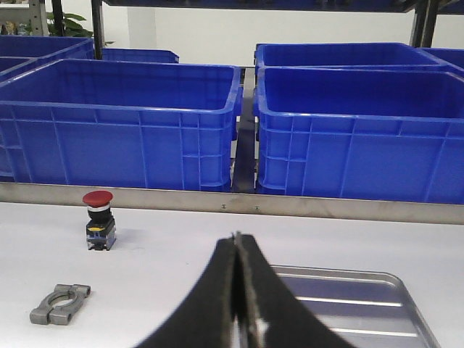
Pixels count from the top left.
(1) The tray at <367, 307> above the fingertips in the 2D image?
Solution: no
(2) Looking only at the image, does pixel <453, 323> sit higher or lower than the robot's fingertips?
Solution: lower
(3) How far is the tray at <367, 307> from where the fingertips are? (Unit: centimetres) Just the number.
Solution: 34.5
